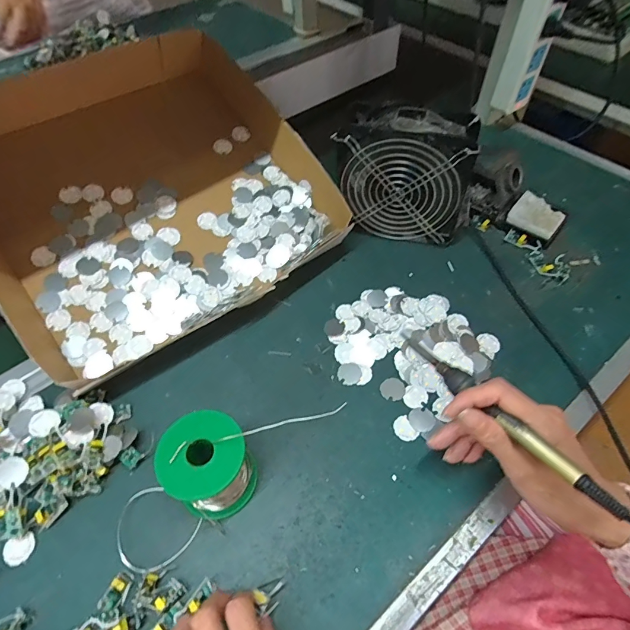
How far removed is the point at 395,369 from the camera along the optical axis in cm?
42.7

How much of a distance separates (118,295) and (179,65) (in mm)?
341

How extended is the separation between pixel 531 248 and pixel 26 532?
2.000 feet

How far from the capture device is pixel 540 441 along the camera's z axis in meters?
0.28

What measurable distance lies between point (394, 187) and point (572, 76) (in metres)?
0.73

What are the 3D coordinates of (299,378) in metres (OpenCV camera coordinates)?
(-0.016, 0.066, 0.427)

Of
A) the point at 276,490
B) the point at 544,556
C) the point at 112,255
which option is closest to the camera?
the point at 276,490

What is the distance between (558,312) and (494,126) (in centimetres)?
37.2

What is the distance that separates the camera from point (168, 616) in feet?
1.01

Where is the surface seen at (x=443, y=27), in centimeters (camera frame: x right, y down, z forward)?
(30.5, -68.1, 96.3)

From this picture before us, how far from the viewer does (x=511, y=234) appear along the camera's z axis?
0.52 meters

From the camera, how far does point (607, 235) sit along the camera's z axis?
0.53 metres

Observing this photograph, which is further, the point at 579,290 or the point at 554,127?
the point at 554,127

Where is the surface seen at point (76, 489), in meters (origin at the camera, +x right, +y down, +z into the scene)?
(-0.208, 0.152, 0.354)

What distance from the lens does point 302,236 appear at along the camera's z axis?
522mm

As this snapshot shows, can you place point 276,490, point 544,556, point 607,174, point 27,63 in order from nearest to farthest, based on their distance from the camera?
point 276,490 → point 544,556 → point 607,174 → point 27,63

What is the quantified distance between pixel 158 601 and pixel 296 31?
1033 millimetres

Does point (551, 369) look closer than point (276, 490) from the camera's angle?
No

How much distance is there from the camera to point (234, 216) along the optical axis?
0.52 metres

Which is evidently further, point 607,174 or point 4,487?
point 607,174

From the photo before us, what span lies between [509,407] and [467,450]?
0.194 ft

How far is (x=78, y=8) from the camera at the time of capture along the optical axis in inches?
35.53

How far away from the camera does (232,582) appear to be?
32.6cm
